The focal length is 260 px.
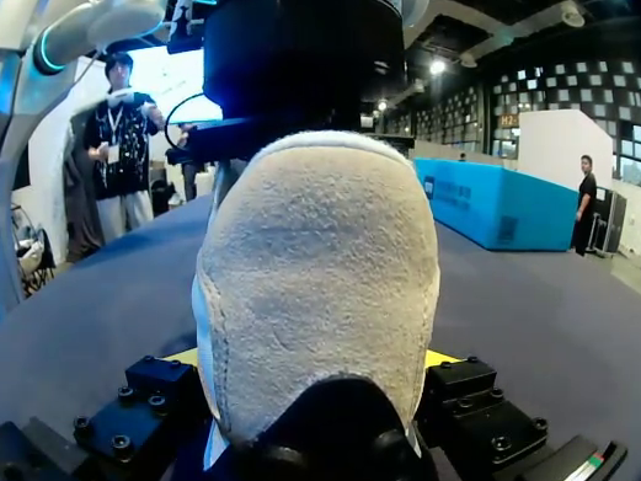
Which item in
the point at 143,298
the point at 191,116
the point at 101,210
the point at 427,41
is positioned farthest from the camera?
the point at 427,41

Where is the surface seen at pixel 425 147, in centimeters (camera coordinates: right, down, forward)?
(232.8, -209.0, 517.2)

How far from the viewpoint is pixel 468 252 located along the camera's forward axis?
1.168 feet

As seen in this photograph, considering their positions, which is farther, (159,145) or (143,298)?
(159,145)

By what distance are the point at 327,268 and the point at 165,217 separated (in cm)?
56.9

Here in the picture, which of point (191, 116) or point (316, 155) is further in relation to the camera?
point (191, 116)

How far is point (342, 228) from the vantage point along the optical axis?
0.06m

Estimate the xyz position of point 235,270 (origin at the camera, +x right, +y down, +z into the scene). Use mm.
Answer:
(-21, 7, 62)

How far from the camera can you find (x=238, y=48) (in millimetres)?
79

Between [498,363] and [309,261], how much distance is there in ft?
0.56

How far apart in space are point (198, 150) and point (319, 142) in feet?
0.27

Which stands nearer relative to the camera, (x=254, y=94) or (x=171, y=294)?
(x=254, y=94)

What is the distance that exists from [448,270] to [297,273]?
11.33 inches

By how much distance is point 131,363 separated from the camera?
0.12 m

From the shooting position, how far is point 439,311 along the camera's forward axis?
0.21 metres

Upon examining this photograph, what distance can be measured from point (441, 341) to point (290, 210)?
0.543 ft

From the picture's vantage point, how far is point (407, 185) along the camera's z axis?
66 millimetres

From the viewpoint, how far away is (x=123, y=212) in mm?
1213

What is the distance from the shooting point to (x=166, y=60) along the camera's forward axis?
1298 millimetres

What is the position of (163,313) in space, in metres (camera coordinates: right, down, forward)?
(-0.132, 0.060, 0.182)

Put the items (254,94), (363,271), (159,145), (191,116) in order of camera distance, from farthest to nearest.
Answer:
(159,145), (191,116), (254,94), (363,271)

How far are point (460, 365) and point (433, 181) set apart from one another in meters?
0.57

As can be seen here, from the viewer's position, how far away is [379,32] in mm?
82
